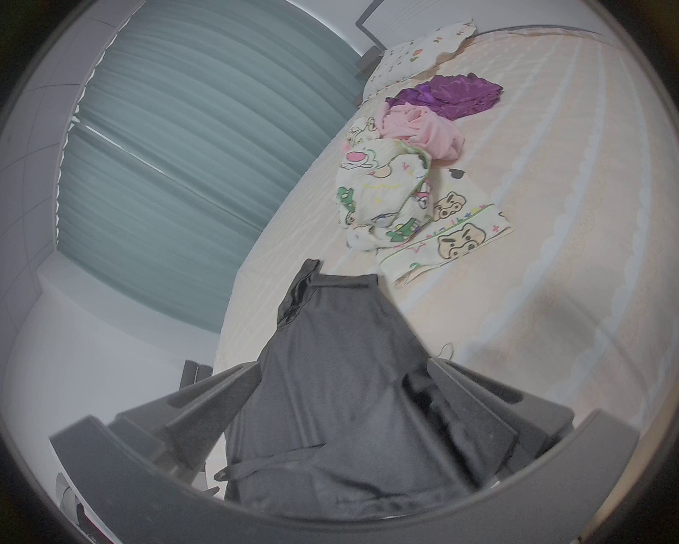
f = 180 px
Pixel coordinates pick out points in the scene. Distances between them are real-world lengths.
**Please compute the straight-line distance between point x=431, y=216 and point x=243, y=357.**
58.5 centimetres

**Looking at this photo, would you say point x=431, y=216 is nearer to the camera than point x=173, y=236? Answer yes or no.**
yes

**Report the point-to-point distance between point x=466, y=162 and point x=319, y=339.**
33.2 centimetres

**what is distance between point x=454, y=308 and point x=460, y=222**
9.5 centimetres

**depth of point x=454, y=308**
15.1 centimetres

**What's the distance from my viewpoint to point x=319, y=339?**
26.3 centimetres

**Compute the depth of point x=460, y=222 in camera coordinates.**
17.6 centimetres

